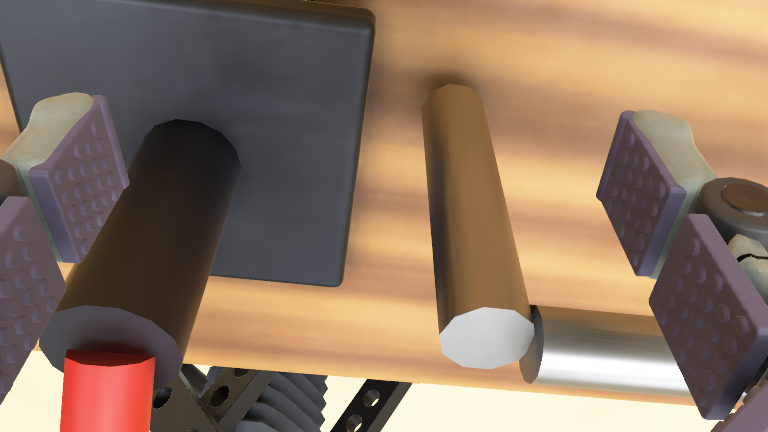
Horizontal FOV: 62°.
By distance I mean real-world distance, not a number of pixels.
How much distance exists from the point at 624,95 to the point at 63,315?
0.191 meters

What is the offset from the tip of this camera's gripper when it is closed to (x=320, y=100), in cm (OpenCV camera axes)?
(-1.7, -2.3, 7.3)

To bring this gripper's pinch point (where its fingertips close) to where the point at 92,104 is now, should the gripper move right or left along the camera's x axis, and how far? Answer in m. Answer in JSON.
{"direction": "left", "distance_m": 0.054}

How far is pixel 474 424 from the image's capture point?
1880 millimetres

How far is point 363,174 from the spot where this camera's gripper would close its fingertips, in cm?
11.1

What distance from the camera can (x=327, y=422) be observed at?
73.90 inches

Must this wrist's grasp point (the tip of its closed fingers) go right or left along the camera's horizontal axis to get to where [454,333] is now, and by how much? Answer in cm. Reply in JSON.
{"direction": "right", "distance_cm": 2.0}

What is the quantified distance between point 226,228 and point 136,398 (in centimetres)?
9.9

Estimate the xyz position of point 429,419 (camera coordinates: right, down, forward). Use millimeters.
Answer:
(134, 598, 1865)

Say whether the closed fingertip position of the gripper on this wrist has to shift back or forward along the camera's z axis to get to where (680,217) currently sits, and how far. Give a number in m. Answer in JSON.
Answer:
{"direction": "back", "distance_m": 0.024}

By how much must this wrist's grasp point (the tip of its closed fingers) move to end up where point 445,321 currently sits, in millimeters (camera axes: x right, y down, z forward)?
(18, 39, 3)

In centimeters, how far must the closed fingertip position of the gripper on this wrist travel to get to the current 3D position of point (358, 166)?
10.8

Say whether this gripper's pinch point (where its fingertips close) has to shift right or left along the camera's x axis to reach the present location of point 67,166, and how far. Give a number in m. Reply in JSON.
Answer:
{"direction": "left", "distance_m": 0.054}

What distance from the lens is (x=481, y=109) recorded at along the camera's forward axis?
0.685 ft

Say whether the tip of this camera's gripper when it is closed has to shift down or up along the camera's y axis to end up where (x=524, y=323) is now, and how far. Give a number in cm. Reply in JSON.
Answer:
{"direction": "down", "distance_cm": 3.9}

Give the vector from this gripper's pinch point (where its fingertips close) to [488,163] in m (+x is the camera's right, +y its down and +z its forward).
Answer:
(0.034, 0.001, 0.043)

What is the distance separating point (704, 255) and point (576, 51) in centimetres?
13.2

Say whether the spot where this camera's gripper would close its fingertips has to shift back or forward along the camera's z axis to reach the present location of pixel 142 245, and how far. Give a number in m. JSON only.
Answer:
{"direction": "forward", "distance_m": 0.030}

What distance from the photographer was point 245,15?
194 millimetres

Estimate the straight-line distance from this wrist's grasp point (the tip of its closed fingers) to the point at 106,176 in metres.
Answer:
0.055
